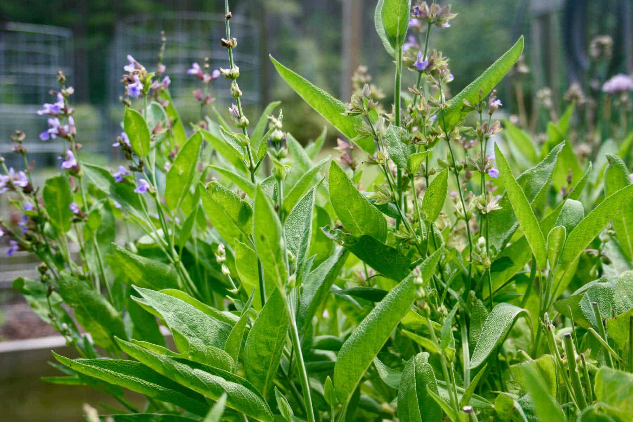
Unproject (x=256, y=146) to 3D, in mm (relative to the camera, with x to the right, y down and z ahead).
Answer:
(-63, -69, 573)

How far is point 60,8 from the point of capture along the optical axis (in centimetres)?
927

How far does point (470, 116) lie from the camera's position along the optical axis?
449cm

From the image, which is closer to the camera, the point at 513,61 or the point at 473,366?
the point at 473,366

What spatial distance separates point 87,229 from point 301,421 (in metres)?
0.34

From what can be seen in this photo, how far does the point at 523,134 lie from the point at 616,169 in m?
0.38

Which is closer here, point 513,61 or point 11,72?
point 513,61

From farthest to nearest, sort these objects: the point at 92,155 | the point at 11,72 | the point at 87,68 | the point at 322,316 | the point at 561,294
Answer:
1. the point at 87,68
2. the point at 11,72
3. the point at 92,155
4. the point at 322,316
5. the point at 561,294

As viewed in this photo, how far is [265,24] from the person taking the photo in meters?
3.17

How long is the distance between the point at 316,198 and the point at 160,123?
0.17 m

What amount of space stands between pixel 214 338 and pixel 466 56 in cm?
620

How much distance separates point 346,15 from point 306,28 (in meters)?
2.33

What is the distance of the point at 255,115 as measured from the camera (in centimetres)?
396

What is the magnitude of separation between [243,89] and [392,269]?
4487 millimetres

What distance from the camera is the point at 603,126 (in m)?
1.18

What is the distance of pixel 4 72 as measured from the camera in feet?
17.0

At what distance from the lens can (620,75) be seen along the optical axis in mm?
1365

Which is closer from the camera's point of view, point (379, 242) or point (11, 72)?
point (379, 242)

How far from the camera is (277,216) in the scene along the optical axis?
28cm

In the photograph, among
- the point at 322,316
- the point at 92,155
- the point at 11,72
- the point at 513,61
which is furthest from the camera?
the point at 11,72

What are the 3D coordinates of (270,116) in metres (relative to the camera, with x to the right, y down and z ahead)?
(-0.03, -0.05, 0.30)

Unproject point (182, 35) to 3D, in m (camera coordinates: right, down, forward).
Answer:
(-1.28, -1.67, 5.14)

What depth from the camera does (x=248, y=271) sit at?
0.37 m
